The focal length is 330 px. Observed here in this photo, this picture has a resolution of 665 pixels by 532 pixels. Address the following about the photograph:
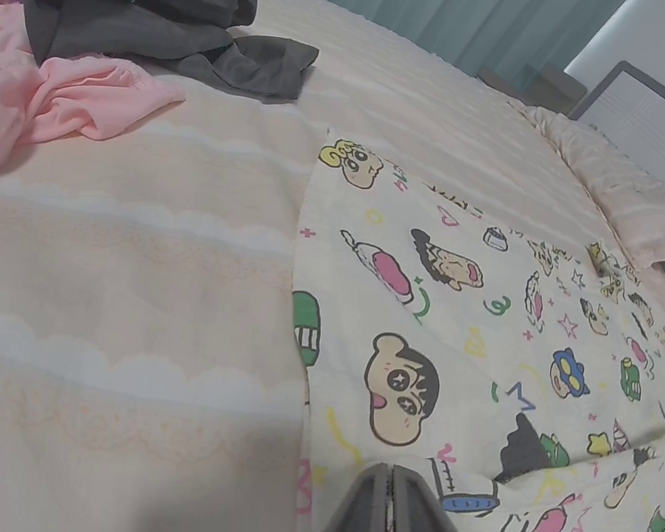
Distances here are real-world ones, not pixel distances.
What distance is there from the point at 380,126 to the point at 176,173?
218 millimetres

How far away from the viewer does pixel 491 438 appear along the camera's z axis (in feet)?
0.397

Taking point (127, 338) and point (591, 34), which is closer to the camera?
point (127, 338)

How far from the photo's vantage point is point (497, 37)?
1.225 meters

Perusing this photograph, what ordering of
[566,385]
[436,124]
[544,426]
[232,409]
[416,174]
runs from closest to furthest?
[232,409] → [544,426] → [566,385] → [416,174] → [436,124]

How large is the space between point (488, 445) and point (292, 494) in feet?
0.278

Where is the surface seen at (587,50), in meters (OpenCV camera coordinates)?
(1.165, -1.098, 1.129)

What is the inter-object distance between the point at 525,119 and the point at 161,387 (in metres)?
1.153

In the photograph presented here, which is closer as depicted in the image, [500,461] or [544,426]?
[500,461]

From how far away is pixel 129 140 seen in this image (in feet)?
0.595

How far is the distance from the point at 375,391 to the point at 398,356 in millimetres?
22

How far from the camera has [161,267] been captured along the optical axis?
13.7cm

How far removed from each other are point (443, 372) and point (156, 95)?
24.7 cm

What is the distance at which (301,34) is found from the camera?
0.467 m

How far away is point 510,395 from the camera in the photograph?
0.515ft

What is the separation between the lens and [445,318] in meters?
0.177

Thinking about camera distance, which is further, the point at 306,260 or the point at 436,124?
the point at 436,124

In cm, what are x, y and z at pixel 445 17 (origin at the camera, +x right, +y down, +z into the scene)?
(42.8, -106.7, 115.0)

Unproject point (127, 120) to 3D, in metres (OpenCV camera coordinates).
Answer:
(-0.128, -0.090, 0.182)

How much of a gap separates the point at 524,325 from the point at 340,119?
0.778ft

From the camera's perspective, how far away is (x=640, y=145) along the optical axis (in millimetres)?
815

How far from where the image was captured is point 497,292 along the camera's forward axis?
214 millimetres

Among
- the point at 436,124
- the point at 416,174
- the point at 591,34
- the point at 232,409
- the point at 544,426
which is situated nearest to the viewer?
the point at 232,409
